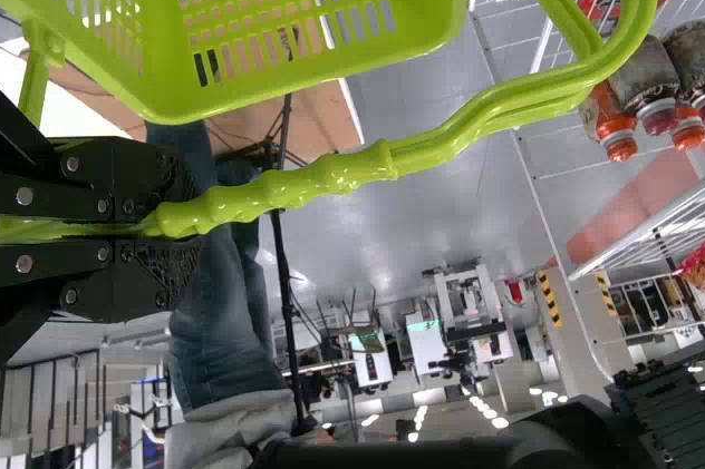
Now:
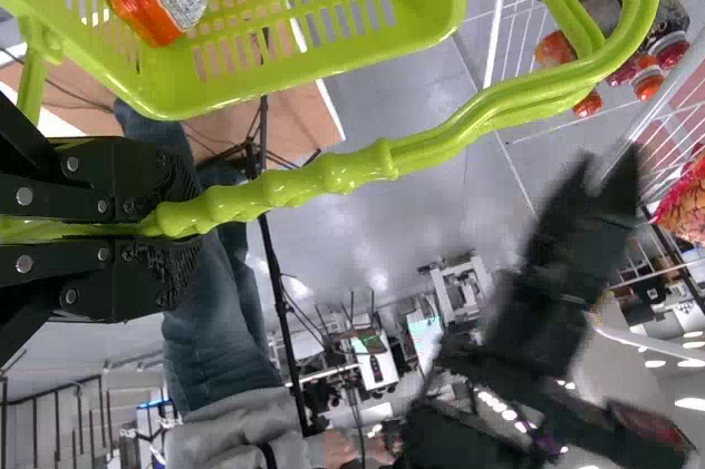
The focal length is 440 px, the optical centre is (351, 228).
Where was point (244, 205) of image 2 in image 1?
moved
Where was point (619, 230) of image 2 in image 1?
moved
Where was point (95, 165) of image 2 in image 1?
on the gripper
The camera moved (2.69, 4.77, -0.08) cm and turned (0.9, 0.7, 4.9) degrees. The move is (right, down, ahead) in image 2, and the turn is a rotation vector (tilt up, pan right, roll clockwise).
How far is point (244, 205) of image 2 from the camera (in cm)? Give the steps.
Match in image 1: it moved, so can't triangulate
Estimated depth ≈ 17.8 cm
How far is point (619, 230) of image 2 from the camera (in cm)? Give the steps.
Match in image 1: it moved, so can't triangulate
Estimated depth ≈ 24.2 cm
